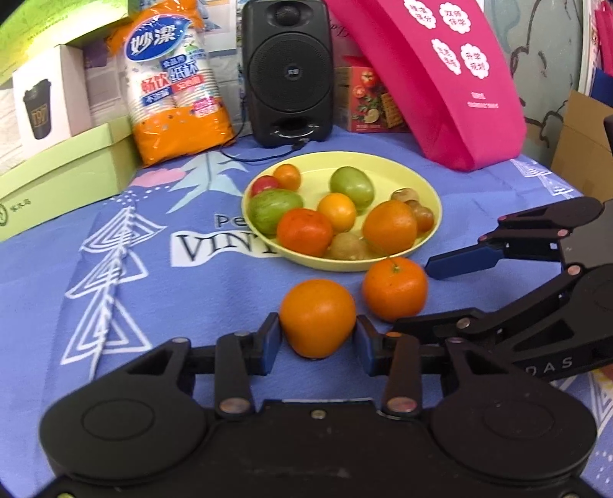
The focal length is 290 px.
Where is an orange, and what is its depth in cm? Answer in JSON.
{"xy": [317, 317], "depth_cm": 13.3}
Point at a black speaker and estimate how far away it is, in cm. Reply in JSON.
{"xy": [287, 69], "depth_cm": 32.0}
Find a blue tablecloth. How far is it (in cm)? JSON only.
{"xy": [115, 268], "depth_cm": 19.1}
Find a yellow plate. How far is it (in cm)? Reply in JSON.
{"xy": [383, 168], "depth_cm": 30.9}
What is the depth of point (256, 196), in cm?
23.1
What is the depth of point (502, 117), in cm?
39.4
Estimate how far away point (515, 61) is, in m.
0.543
